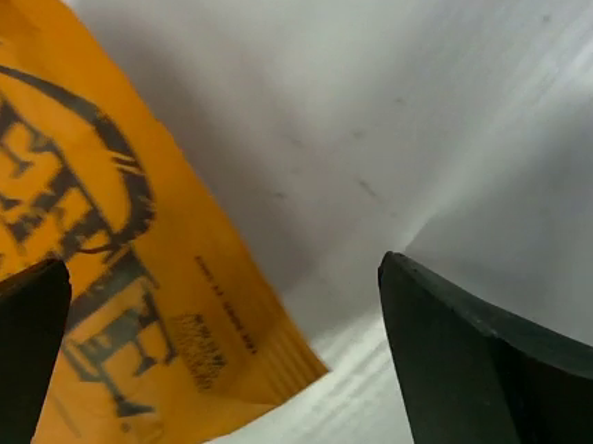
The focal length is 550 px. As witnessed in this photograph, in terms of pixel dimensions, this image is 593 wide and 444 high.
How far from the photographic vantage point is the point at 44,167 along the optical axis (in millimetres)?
153

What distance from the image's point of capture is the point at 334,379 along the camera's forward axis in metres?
0.178

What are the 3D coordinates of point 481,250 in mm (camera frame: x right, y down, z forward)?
(50, 8, 154)

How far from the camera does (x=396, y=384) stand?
16.9cm

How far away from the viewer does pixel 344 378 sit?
17.7 centimetres

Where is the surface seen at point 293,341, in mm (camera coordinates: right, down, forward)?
(-1, 33, 152)

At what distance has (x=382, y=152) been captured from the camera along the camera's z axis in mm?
162

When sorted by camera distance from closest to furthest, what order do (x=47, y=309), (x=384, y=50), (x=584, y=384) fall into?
(x=584, y=384) < (x=47, y=309) < (x=384, y=50)

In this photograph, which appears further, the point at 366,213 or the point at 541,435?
the point at 366,213

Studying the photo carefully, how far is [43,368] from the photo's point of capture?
0.419ft

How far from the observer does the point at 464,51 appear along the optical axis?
0.489 ft

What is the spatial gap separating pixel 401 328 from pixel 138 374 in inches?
2.94

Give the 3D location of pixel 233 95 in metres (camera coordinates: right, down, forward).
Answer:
(-0.021, -0.043, 0.182)

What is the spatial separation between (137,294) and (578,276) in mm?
116

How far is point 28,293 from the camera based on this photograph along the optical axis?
4.66 inches

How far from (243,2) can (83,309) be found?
110 millimetres

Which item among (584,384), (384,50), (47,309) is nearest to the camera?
(584,384)

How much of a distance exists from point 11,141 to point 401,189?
0.386 ft

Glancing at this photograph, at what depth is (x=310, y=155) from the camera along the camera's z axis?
0.172 metres

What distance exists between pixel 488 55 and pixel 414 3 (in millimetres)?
25

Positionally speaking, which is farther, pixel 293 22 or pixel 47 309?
pixel 293 22

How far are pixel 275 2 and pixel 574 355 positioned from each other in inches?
5.24

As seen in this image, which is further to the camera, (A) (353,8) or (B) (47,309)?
(A) (353,8)
